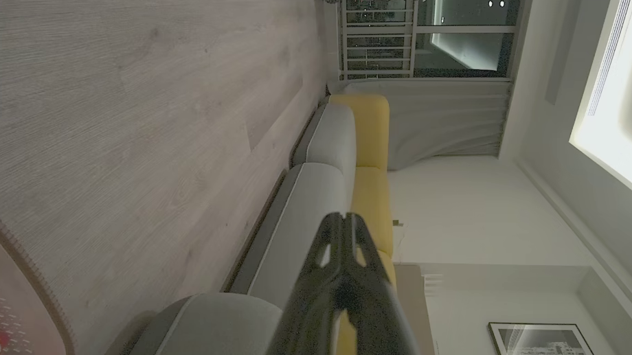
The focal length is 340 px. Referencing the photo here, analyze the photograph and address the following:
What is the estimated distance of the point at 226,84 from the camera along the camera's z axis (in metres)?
1.219

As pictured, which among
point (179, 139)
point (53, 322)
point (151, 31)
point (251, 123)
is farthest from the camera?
point (251, 123)

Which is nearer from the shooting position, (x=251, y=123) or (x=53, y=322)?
(x=53, y=322)

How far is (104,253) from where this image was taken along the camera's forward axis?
677 mm

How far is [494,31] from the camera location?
3671 millimetres

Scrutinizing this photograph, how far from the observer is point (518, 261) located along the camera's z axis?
2.436 metres

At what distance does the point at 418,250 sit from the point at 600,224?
1.655 metres

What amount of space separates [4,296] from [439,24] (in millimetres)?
4219

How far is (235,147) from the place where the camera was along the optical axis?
1311mm

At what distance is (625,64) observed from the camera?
2.646 m

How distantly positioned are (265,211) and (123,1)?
42.81 inches

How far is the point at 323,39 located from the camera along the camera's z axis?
3558mm

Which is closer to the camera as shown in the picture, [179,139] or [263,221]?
[179,139]

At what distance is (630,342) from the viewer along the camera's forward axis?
6.246 feet

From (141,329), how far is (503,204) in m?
3.234

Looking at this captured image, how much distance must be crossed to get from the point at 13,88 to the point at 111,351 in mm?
502

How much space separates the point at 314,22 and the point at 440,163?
7.229 feet

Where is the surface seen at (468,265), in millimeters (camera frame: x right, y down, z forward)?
(1163, 675, 2456)

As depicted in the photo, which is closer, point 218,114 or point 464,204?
point 218,114

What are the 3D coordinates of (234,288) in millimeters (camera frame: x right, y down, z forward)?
(-274, 374, 1155)

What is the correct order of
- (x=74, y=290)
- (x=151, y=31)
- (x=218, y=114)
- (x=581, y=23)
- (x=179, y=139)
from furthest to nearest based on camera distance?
(x=581, y=23) → (x=218, y=114) → (x=179, y=139) → (x=151, y=31) → (x=74, y=290)

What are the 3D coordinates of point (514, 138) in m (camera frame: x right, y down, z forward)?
(2.430, -0.489, 3.890)

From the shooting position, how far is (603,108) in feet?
9.226
